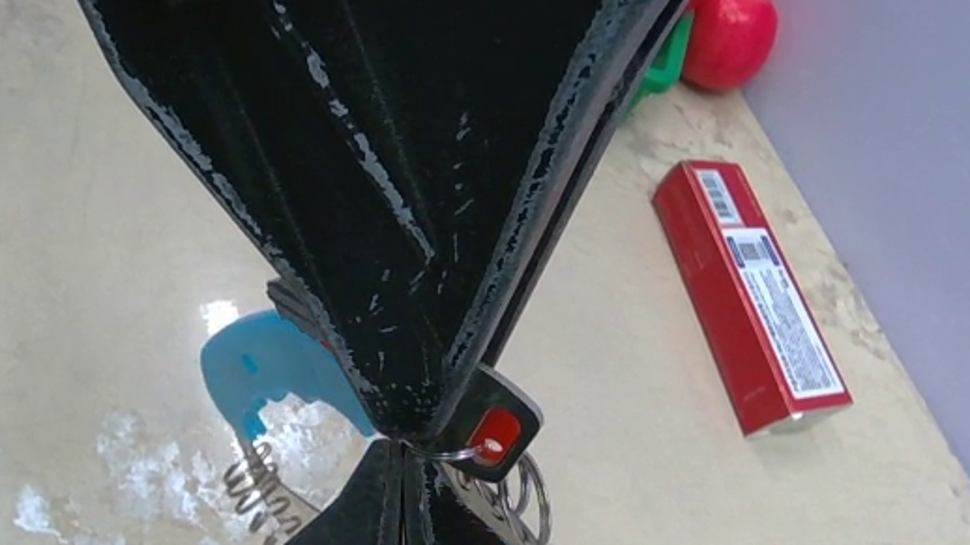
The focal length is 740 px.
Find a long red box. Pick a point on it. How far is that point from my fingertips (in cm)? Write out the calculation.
Where the fingertips would meet: pixel (402, 456), depth ≈ 14.9 cm
Long red box: pixel (783, 382), depth ≈ 43.3 cm
Ahead = object depth − fingertip depth = 43.3 − 14.9 = 28.4 cm
Right of the fingertips ≈ 22.2 cm
Down from the fingertips ≈ -0.9 cm
Straight-line distance = √(ahead² + right² + down²) = √(28.4² + 22.2² + (-0.9)²) = 36.1 cm
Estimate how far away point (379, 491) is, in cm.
11.2
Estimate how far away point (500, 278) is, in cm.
9.5
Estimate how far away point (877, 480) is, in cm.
47.0
